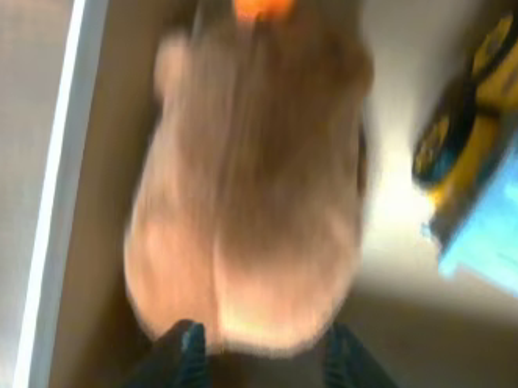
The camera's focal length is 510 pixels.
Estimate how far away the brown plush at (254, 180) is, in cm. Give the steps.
Physical span ~ 6.3 cm
Edge pixels: (145, 172), (362, 188)
Span in pixels = sqrt((362 - 145)**2 + (188 - 172)**2) = 218 px
Distance = focal length * physical span / span in pixels = 510 * 6.3 / 218 = 14.7 cm
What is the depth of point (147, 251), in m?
0.141
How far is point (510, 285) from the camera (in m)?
0.149
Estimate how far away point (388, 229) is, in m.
0.214
